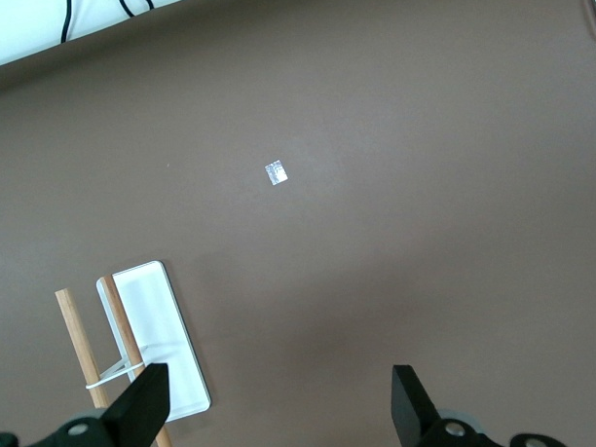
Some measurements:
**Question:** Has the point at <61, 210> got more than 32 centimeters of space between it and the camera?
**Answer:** Yes

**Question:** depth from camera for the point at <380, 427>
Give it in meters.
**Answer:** 0.561 meters

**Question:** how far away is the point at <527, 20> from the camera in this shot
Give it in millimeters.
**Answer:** 532 millimeters

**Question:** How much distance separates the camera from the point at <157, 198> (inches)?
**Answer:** 22.7 inches

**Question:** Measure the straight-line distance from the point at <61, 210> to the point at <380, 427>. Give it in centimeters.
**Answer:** 59.0 centimeters

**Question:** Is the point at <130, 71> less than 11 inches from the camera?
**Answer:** No

